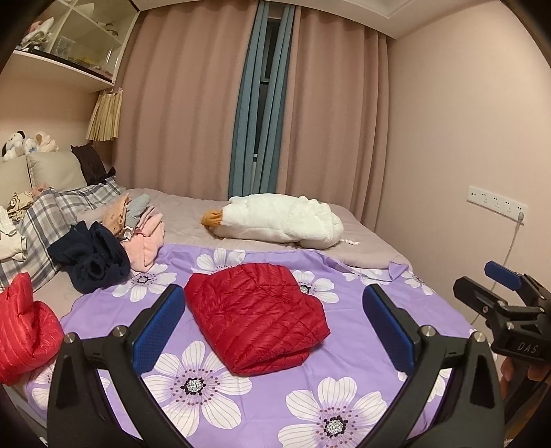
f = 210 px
- the surface at (347, 149) depth: 53.5in.
- the surface at (277, 119) z distance from camera: 48.6in.
- spatial distance the surface at (416, 133) to the surface at (241, 232): 47.9in.
- range the surface at (277, 119) to the surface at (207, 194): 26.1in.
- the surface at (241, 232)-the surface at (207, 194) closer to camera: The surface at (241, 232).
